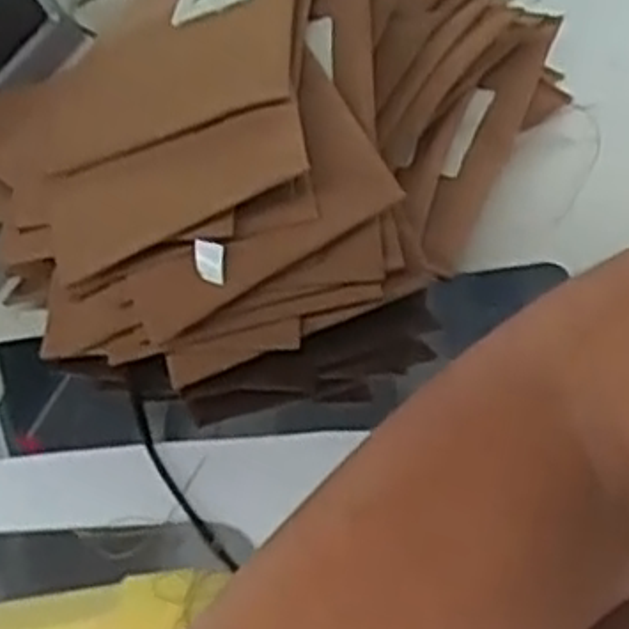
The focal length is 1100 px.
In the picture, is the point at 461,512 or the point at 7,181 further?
the point at 7,181

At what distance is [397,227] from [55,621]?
19.1 cm

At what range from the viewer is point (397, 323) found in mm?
444

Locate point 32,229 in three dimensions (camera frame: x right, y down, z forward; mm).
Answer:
(-114, -34, 459)

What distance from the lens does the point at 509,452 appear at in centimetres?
27.1

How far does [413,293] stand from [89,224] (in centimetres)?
13.0

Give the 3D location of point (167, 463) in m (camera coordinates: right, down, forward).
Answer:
(-0.055, 0.056, 0.416)

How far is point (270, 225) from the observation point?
42.7 centimetres

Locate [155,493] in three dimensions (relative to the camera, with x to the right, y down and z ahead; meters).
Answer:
(-0.058, 0.066, 0.408)

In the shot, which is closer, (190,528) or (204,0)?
(190,528)

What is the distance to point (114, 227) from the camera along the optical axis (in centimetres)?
43.3

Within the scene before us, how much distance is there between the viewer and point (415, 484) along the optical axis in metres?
0.272

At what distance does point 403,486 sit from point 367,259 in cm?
16.1

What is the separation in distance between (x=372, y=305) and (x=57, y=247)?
0.128 m

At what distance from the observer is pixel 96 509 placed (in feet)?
1.348

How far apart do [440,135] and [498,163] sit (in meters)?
0.038

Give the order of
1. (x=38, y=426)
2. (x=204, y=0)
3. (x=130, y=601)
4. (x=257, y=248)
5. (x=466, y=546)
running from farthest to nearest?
(x=38, y=426), (x=204, y=0), (x=257, y=248), (x=130, y=601), (x=466, y=546)

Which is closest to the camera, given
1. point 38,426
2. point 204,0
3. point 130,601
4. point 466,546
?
point 466,546

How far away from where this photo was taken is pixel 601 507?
11.02 inches

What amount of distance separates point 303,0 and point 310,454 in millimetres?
189

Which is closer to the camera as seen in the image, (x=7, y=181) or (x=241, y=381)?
(x=241, y=381)

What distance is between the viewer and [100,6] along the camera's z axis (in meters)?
0.637

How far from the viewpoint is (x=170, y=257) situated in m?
0.432
